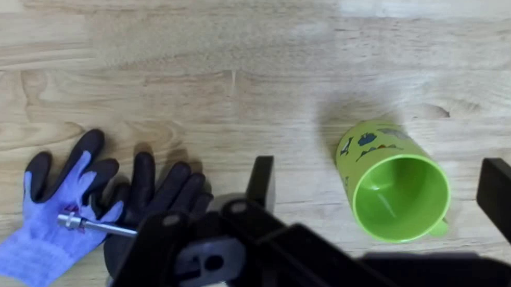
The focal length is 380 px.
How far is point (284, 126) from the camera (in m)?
0.392
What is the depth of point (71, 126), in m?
0.374
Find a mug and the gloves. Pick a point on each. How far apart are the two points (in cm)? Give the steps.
Mug: at (393, 185), depth: about 40.6 cm
Gloves: at (50, 242), depth: about 39.0 cm
Offset across the image: about 35.8 cm
Depth offset = 40.6 - 39.0 = 1.6 cm
Total distance = sqrt(offset across the image^2 + depth offset^2) = sqrt(35.8^2 + 1.6^2) = 35.8 cm
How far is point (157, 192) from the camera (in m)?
0.390
